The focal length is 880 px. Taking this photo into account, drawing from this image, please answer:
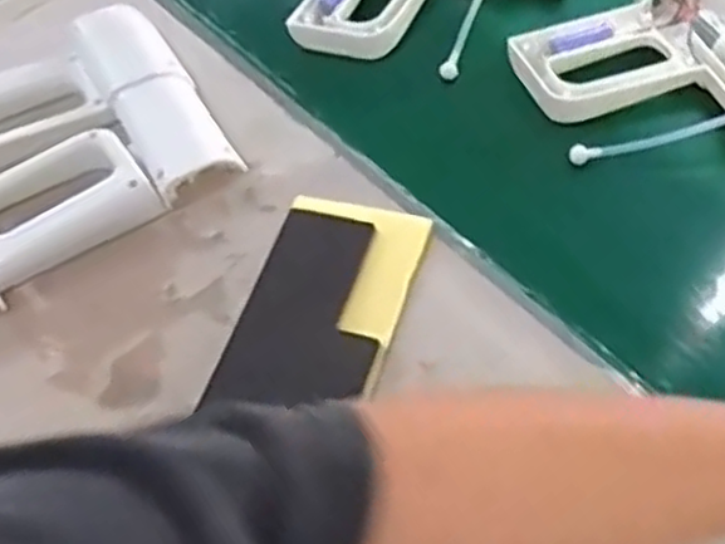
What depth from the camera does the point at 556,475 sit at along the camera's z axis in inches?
12.82

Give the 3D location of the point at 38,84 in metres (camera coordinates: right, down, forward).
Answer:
(-0.249, -0.148, 0.702)

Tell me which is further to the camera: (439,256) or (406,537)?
(439,256)

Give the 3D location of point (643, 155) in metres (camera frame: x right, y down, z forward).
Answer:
(0.207, -0.086, 0.619)

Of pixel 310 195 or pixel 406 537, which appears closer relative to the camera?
pixel 406 537

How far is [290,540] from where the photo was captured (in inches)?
11.31

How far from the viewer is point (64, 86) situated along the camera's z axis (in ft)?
2.29

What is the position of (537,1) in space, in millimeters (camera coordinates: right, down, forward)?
(151, -232, 722)

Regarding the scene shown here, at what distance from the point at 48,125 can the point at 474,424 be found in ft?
1.59

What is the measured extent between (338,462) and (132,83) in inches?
18.15

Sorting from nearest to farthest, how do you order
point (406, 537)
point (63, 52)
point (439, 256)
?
point (406, 537) < point (439, 256) < point (63, 52)

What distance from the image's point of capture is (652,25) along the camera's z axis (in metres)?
0.67

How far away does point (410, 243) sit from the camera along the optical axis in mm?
574

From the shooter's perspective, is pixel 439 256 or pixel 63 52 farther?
pixel 63 52

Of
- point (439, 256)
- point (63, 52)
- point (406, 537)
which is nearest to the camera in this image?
point (406, 537)

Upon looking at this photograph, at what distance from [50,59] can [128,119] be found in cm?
8.6

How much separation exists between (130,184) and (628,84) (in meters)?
0.36

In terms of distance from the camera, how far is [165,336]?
58.8cm

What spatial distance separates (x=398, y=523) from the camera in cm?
32.0

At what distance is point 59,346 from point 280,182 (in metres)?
0.18

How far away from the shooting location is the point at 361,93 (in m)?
0.82

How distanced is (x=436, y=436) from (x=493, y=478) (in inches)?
1.04

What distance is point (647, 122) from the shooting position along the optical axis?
2.085 ft
